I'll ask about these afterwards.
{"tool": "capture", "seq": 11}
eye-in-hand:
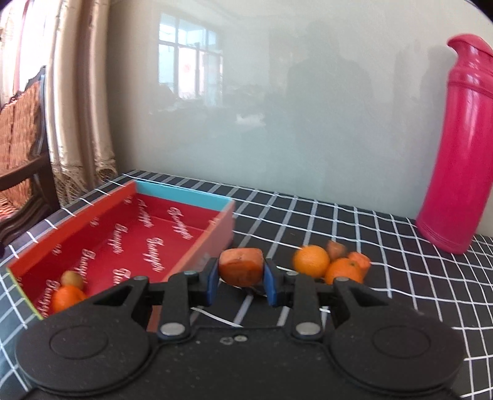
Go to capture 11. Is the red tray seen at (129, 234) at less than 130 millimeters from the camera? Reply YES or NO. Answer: NO.
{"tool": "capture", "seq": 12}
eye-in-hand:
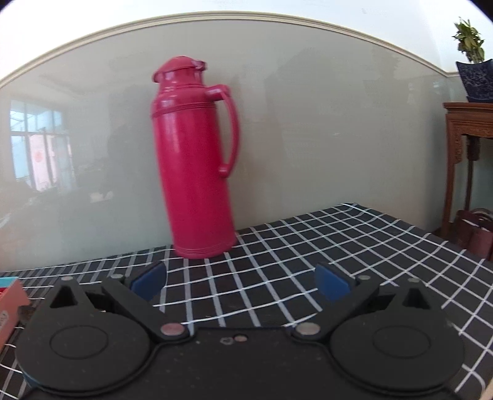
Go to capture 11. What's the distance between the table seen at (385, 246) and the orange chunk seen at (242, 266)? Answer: Around 282 millimeters, point to point.
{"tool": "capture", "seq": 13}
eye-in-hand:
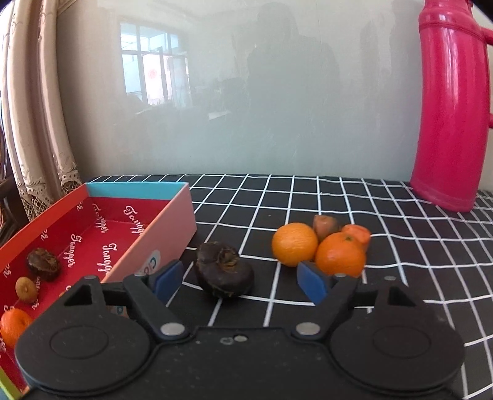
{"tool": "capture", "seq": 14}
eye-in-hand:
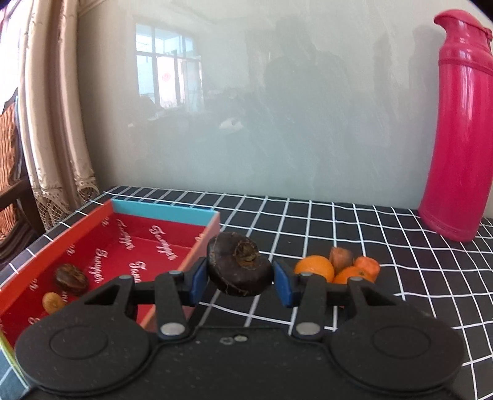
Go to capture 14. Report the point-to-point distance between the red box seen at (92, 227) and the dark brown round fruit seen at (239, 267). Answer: My estimate is 241 millimeters.
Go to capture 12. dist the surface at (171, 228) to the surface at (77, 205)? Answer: About 256 millimeters.
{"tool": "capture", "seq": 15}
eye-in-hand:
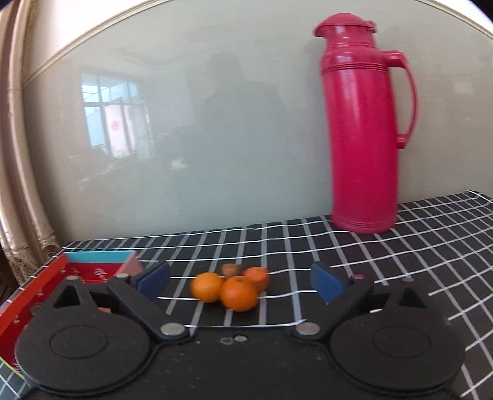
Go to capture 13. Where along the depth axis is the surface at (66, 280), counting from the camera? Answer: About 179 millimeters from the camera.
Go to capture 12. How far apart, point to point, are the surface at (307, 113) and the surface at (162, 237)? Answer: Straight line: 473 millimeters.
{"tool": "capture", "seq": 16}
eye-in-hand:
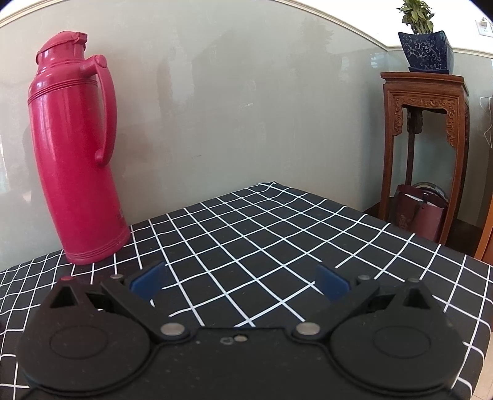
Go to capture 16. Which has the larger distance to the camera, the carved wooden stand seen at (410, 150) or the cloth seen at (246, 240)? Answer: The carved wooden stand, by depth.
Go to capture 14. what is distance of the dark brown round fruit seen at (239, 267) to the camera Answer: Looks like 113 millimeters.
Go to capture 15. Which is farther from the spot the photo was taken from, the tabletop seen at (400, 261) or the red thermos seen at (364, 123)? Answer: I'd go with the red thermos.
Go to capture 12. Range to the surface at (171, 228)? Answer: 443 millimeters or so.
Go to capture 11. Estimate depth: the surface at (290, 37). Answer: Roughly 336 millimeters.
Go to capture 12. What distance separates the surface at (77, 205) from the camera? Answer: Maybe 444 millimeters.
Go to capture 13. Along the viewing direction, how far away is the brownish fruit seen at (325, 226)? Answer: Close to 197 millimeters.
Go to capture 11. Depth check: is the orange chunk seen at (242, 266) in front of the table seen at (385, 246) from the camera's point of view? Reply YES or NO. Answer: YES.
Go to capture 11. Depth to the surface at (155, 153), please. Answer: About 559 millimeters from the camera.
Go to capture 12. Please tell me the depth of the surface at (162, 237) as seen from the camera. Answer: Maybe 513 millimeters.
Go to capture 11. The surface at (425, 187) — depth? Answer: The camera is 351 millimeters from the surface at (425, 187).
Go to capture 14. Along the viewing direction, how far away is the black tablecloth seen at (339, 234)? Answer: The black tablecloth seen at (339, 234) sits about 298 millimeters away.
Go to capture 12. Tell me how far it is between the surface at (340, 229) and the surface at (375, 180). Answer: 314 millimeters or so.
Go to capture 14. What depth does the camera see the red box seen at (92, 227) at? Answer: Looks like 255 millimeters.
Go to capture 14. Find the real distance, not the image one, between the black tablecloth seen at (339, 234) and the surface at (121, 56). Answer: Straight line: 581 millimeters.
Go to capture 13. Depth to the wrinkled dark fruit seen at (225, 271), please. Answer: 166 millimeters.
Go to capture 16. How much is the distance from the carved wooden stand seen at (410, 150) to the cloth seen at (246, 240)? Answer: I'd say 949 millimeters.
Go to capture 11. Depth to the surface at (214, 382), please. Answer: The depth is 38 millimeters.
